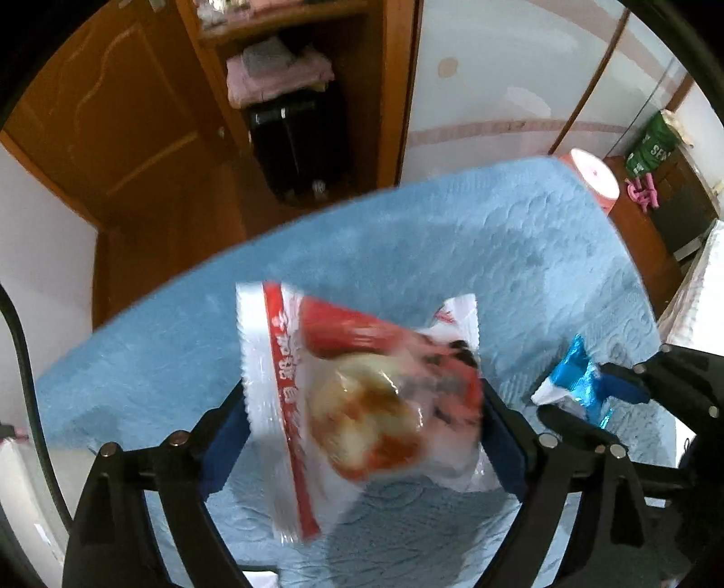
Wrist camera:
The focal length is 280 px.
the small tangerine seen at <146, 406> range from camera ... small tangerine not visible
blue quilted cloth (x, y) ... <407, 235>
